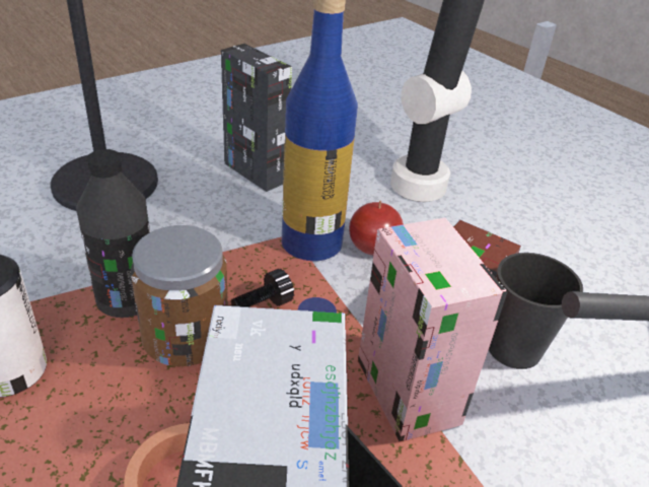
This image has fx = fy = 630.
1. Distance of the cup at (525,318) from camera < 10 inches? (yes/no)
No
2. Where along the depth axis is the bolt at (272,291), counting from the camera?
26.5 inches
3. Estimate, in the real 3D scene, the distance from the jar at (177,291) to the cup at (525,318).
12.5 inches
